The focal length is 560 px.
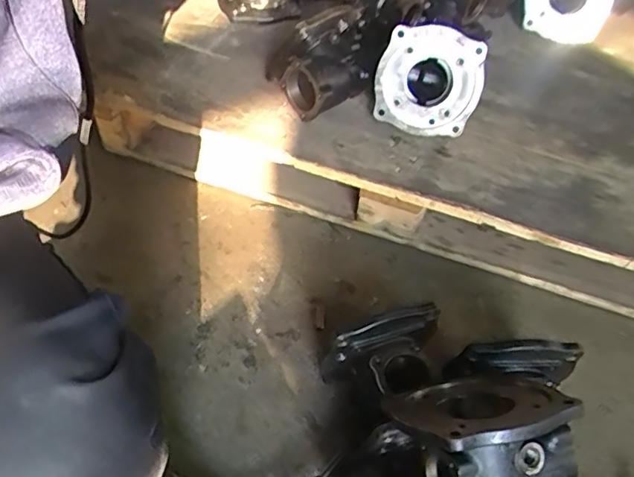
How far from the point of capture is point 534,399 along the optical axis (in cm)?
52.2

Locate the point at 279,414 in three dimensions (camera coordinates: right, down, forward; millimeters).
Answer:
(-49, 228, 723)

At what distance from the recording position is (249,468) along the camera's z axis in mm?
675

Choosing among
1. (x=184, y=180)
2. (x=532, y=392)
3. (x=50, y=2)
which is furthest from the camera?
(x=184, y=180)

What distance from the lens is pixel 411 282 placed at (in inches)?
34.61

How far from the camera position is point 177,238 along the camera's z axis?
0.882 metres

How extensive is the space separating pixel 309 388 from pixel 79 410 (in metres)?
0.532

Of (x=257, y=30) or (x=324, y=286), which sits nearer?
(x=324, y=286)

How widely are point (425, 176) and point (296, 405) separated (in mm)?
368

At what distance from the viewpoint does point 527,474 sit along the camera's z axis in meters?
0.494

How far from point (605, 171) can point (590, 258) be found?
175 millimetres

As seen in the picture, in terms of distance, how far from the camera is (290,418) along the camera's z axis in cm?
71.9

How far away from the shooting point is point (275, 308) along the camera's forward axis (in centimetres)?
82.1

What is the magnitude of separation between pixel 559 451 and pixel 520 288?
1.271 ft

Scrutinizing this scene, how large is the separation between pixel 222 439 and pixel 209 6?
0.820 metres

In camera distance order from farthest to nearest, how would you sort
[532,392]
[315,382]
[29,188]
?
[315,382]
[532,392]
[29,188]

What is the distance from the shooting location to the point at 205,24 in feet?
3.481

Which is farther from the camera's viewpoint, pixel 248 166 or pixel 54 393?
pixel 248 166

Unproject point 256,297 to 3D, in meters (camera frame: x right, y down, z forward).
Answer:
(-0.090, 0.087, 0.828)

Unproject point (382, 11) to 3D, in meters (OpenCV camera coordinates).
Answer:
(0.115, -0.397, 0.973)

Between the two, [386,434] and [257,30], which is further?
[257,30]

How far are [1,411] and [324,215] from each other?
73.4cm

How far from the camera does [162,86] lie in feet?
2.936
